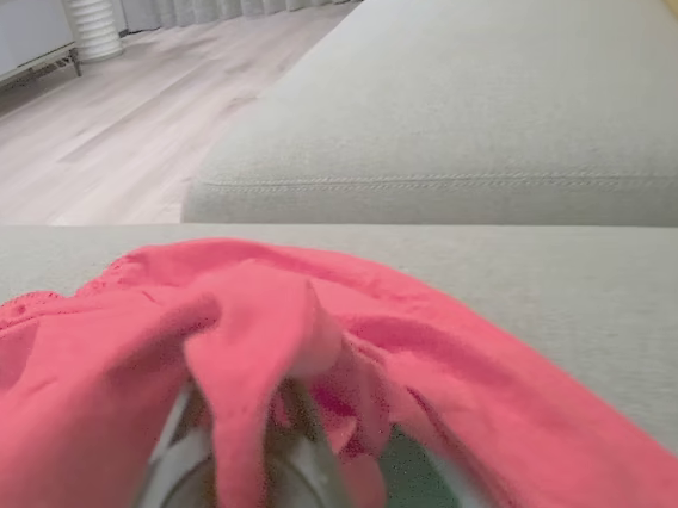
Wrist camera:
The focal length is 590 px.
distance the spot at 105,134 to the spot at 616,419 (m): 2.09
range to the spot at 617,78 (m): 0.64
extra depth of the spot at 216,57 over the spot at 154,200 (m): 1.37
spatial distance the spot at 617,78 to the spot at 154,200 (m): 1.08
